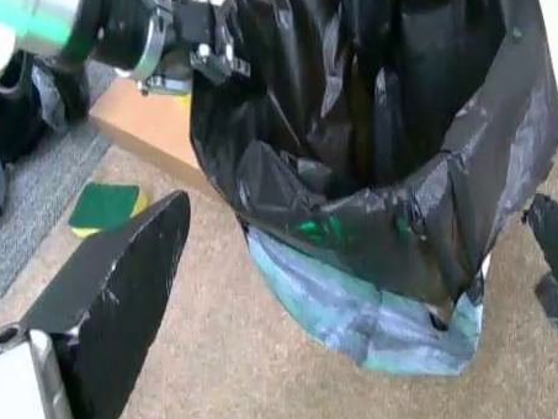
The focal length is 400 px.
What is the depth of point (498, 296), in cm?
46.9
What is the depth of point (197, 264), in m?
0.59
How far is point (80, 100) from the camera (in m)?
0.73
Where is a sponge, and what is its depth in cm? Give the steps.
Position in the image: (106, 206)
Edge pixels: (72, 214), (143, 192)
Size in the image = √((143 - 72)² + (214 - 192)²) = 74 px
Actual size ≈ 11.9 cm
Depth = focal length × actual size / size in the image = 400 × 11.9 / 74 = 64.3 cm
